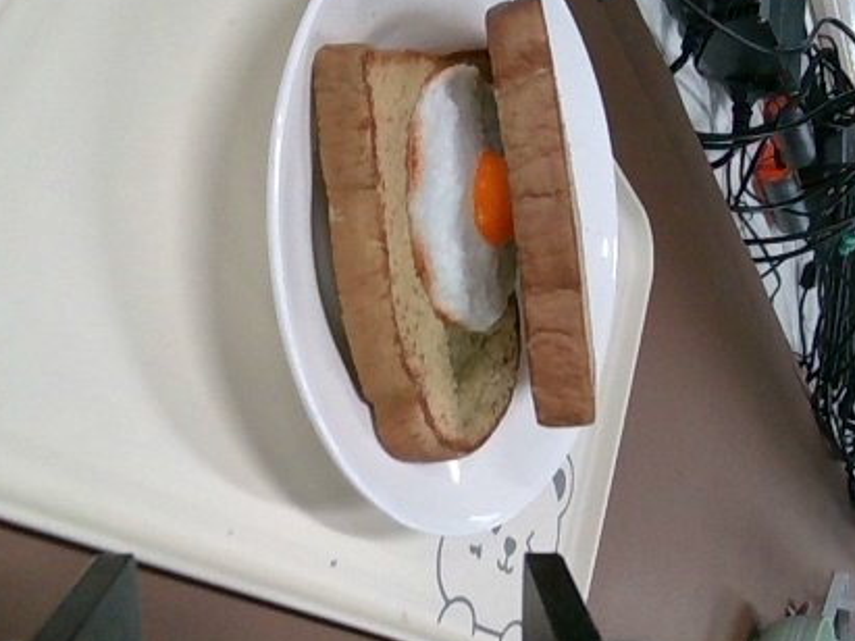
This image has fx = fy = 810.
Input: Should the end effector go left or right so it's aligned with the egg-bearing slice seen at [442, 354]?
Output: Right, I think.
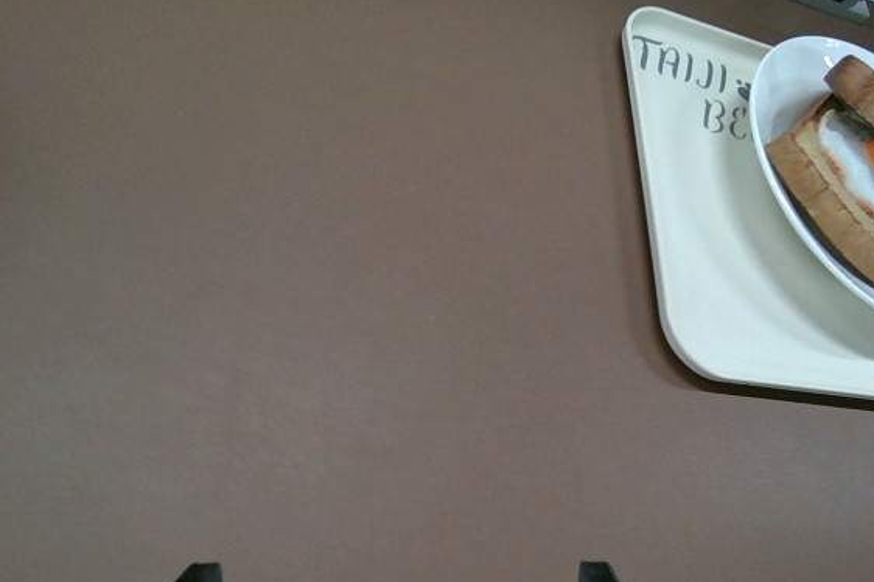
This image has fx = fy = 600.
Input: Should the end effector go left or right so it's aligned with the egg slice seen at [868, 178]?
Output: Right, I think.
